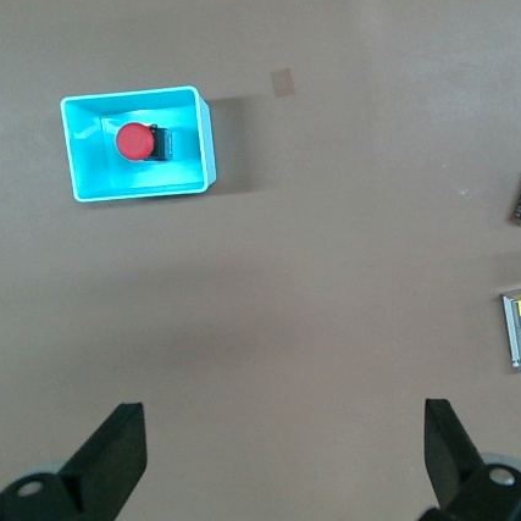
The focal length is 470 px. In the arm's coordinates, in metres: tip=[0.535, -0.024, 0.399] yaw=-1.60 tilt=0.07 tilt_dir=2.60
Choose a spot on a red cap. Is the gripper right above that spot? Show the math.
Red cap: pixel (136, 137)
Spot straight below the gripper: (320, 234)
Offset right in the picture ≈ -0.182 m
Offset up in the picture ≈ 0.115 m
Picture right, in the arm's axes = (cos(yaw), sin(yaw)) = (cos(-1.60), sin(-1.60)) = (-0.029, -1.000)
Picture up, in the arm's axes = (-sin(yaw), cos(yaw)) = (1.000, -0.029)
Move = offset right × picture right + offset up × picture up = -0.182 × (-0.029, -1.000) + 0.115 × (1.000, -0.029) = (0.120, 0.179) m
Target = tip + move = (0.535, -0.024) + (0.120, 0.179) = (0.655, 0.155) m
Length of the move = √(0.120² + 0.179²) = 0.216 m
Lined up (within 0.02 m)? 0.216 ≥ 0.02, so no
